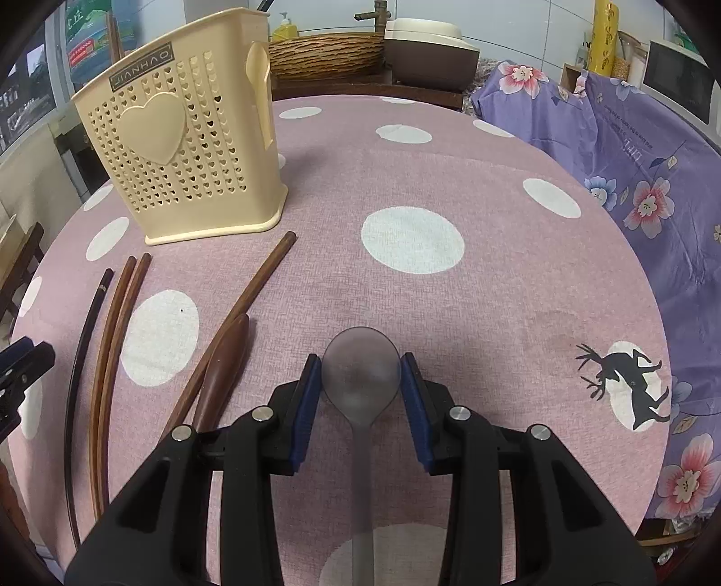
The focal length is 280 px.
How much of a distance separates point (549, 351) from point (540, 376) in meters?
0.018

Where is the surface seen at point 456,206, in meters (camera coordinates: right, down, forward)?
(0.079, -0.070, 0.211)

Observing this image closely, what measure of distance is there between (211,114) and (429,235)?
16.3 cm

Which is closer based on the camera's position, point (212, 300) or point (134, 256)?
point (212, 300)

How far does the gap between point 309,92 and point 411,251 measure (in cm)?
64.5

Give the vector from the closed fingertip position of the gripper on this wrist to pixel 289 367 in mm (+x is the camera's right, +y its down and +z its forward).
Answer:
(-37, 1, 3)

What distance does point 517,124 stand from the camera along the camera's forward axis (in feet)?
1.605

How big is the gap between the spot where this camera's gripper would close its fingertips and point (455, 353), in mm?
49

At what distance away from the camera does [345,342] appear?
0.401 ft

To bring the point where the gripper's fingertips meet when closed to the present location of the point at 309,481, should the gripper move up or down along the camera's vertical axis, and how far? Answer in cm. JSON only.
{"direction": "down", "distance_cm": 4.6}

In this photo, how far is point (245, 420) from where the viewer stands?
0.073 meters

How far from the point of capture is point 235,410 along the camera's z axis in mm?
117

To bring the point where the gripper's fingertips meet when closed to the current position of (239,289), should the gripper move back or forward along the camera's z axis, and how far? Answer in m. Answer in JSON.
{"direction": "forward", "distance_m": 0.033}

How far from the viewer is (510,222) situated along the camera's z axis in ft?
0.658

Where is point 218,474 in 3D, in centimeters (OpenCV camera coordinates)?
(-6.7, 8.6, 9.6)

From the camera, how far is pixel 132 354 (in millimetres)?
131

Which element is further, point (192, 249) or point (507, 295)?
point (192, 249)

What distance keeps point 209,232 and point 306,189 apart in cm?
9.1

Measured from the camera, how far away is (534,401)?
114 mm

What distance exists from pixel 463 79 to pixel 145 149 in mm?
680

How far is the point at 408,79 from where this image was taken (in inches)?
20.57

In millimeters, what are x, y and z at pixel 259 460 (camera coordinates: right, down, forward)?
(-26, 44, 59)

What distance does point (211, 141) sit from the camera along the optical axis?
13.3 cm

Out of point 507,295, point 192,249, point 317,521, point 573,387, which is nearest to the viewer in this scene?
point 317,521

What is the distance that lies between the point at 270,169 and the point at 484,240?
16.3cm

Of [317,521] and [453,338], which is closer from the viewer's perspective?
[317,521]

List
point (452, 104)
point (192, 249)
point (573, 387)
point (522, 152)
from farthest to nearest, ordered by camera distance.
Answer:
point (452, 104) > point (522, 152) > point (192, 249) > point (573, 387)
